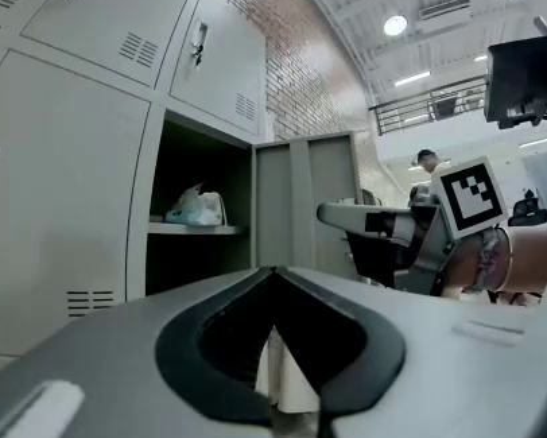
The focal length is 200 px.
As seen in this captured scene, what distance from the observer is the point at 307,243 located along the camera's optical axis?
17.57 inches

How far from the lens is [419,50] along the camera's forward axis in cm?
353.7

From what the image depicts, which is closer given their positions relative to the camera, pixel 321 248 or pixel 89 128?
pixel 89 128

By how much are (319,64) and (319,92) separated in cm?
57.6

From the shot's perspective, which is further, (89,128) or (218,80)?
(218,80)

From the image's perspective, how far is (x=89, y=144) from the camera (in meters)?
0.221

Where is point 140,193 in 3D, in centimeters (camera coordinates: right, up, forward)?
(-21.3, 3.4, 29.0)

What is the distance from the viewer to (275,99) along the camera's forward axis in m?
1.287

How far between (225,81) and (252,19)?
1368mm

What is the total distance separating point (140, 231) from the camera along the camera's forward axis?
0.292m

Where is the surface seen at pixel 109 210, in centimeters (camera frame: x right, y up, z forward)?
(-24.0, 0.2, 25.4)

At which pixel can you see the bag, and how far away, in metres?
(194, 209), 0.410 metres

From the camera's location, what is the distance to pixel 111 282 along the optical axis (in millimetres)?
255

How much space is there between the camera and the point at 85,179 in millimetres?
222

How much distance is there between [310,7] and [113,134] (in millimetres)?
3991

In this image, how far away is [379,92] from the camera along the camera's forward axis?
480.7 centimetres

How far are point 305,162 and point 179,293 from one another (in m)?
0.419

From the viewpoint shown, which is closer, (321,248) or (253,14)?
(321,248)
